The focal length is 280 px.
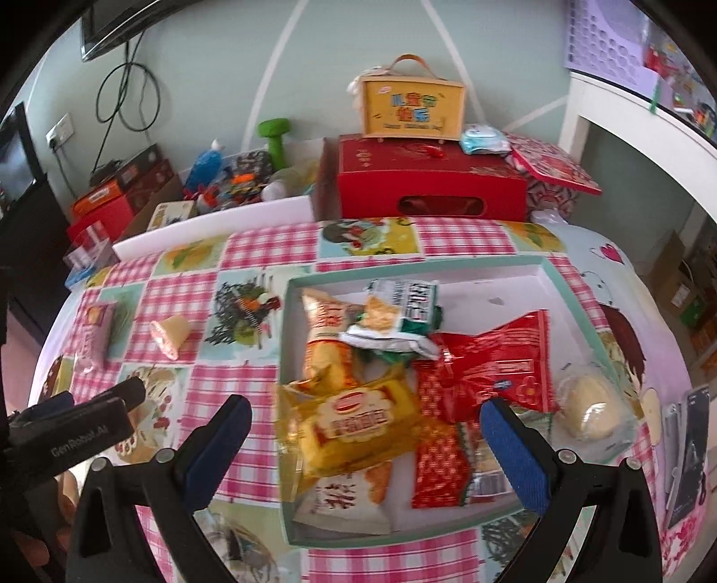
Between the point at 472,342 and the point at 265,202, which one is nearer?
the point at 472,342

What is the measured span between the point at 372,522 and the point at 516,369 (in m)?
0.141

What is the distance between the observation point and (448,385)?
0.196 m

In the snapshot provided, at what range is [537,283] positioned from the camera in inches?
10.96

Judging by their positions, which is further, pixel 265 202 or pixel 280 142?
pixel 280 142

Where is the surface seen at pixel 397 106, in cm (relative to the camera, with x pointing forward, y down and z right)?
(40.8, -39.7, 6.4)

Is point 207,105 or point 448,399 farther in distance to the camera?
point 207,105

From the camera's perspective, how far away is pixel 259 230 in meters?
0.348

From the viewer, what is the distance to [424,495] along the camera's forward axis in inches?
6.34

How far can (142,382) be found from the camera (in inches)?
5.55

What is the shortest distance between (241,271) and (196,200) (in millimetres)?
372

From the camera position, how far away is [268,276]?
300 millimetres

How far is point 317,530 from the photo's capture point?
14.7 cm

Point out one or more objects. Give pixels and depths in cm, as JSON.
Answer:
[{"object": "orange chip bag", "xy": [327, 341], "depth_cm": 20.2}, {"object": "yellow carry box", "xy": [412, 108], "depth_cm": 41.1}, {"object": "red packet", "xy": [498, 363], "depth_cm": 16.9}, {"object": "green dumbbell", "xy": [278, 139], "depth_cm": 49.0}, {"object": "yellow biscuit packet", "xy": [354, 426], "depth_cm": 14.0}, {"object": "red box", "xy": [426, 184], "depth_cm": 39.2}]

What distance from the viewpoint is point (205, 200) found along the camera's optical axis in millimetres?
479

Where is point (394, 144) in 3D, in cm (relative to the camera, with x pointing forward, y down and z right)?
(46.4, -33.6, 6.1)

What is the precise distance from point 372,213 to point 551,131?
1.947 ft

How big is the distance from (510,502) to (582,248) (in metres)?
0.369
